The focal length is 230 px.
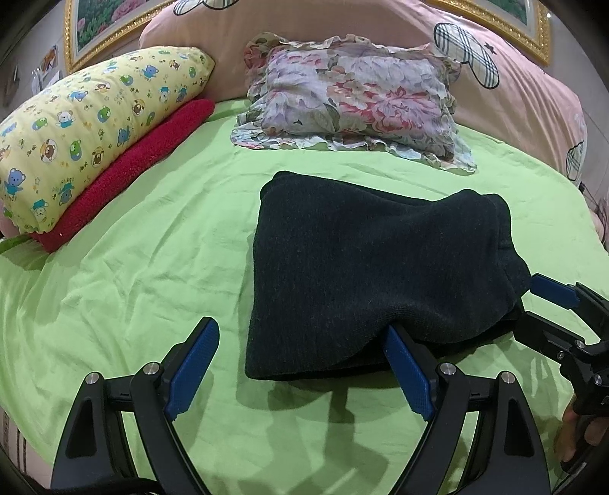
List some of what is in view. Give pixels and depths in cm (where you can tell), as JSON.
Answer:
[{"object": "red towel", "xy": [144, 160], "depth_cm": 31.1}, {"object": "pink duvet", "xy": [342, 27]}, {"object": "green bed sheet", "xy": [152, 266], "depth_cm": 19.8}, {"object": "dark knit pants", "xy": [365, 266], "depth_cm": 14.9}, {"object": "yellow bear-print pillow", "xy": [95, 122]}, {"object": "floral pillow", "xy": [350, 99], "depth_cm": 32.5}]

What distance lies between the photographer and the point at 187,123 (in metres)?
0.38

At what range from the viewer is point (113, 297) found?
0.17m

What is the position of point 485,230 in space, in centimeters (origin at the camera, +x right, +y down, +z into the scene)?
(15.1, -2.0, 14.6)

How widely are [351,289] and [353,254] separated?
1.10 inches

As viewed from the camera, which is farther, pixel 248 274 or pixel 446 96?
pixel 446 96

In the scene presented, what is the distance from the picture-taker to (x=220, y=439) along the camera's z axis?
11.2 cm

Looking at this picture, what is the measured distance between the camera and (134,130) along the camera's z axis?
28.1cm

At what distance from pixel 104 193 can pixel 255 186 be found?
9.61 inches

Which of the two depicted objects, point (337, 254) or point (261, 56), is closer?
point (337, 254)

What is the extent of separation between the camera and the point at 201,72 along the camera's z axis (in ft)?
1.19

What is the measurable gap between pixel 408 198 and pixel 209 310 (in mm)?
199

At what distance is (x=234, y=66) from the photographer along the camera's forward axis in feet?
1.26

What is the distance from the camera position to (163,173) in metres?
0.31

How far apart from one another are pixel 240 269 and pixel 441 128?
41.2 cm

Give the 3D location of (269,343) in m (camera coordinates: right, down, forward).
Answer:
(-0.016, 0.046, 0.117)

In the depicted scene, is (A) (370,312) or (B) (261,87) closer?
(A) (370,312)

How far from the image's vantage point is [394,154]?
343 mm
